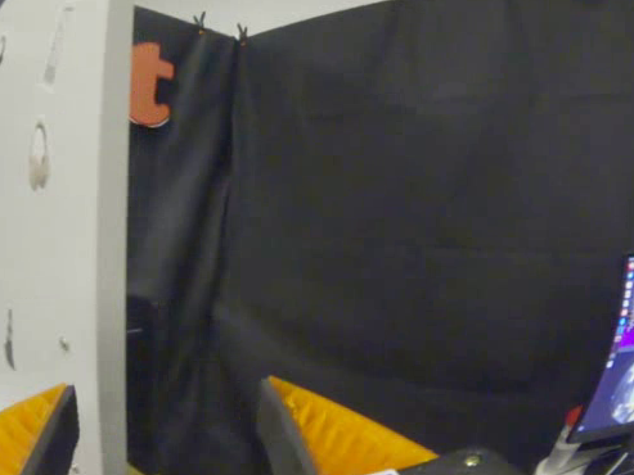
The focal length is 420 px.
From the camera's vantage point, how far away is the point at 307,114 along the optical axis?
3.818 ft

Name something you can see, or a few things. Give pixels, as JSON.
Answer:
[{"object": "open cabinet door", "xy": [55, 194]}]

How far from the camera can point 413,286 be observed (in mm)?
1006

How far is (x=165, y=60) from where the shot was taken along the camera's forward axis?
3.557 ft

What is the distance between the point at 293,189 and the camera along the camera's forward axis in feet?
3.823

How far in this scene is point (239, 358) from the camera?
1.180m

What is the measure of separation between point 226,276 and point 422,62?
90.7 cm

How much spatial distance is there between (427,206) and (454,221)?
0.264 ft

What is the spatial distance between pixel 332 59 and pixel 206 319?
3.184 ft

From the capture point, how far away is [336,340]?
1.070 meters

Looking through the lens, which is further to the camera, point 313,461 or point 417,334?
point 417,334

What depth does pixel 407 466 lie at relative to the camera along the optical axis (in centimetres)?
9.4

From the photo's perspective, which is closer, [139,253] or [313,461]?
[313,461]

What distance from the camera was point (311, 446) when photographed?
107 millimetres

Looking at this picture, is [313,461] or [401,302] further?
[401,302]

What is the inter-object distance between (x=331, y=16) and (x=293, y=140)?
1.586 feet

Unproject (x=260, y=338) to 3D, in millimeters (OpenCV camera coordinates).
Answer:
(-148, 327, 1162)

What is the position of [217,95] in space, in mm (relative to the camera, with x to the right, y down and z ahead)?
(-292, -521, 1251)
